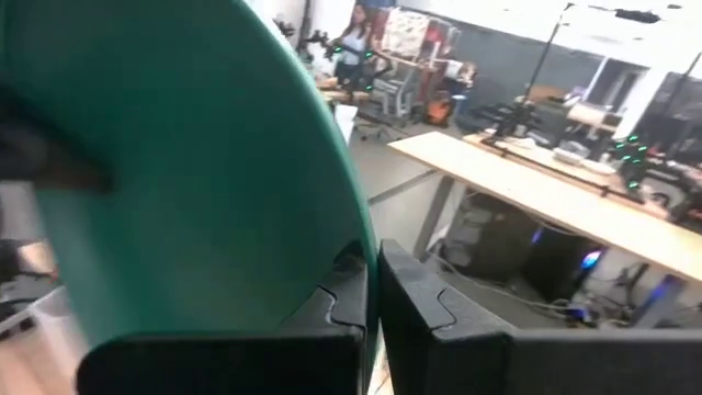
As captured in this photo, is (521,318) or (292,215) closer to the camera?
(292,215)

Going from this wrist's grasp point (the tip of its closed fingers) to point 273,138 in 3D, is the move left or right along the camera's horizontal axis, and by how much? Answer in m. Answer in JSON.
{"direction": "left", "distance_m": 0.036}

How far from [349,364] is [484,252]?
249.5cm

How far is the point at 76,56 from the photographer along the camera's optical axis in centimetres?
14.4

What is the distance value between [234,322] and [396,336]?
0.106 meters

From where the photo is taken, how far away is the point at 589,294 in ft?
8.032

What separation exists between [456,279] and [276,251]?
2384mm

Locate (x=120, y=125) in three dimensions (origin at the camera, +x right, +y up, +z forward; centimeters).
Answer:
(-10.0, 3.0, 15.5)

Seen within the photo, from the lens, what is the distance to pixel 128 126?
15.3 cm

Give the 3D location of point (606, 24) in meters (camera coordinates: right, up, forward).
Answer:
(1.934, 1.267, 2.655)

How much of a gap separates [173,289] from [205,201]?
54 millimetres

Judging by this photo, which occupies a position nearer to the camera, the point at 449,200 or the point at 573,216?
the point at 573,216

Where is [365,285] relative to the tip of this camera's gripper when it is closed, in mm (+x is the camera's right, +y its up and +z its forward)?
(-7, -1, -33)

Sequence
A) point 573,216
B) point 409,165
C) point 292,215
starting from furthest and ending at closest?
point 409,165
point 573,216
point 292,215

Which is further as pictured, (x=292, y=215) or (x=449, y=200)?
(x=449, y=200)

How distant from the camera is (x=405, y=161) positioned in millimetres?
4286

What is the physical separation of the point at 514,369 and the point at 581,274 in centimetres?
277.5

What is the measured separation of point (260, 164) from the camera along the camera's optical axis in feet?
0.429

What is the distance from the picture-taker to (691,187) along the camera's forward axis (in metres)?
2.177

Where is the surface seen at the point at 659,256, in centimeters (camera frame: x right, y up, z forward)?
(128.5, -26.0, 146.0)

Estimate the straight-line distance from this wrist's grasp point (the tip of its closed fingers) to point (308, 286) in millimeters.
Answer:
41

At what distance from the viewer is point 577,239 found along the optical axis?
2218 millimetres

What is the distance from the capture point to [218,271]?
0.523 ft

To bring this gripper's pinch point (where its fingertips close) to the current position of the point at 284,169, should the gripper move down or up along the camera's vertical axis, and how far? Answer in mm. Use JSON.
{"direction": "up", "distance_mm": 27}

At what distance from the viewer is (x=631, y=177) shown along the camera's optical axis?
2.357 meters

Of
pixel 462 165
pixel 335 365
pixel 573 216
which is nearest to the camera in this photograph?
pixel 335 365

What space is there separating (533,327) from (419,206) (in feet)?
4.630
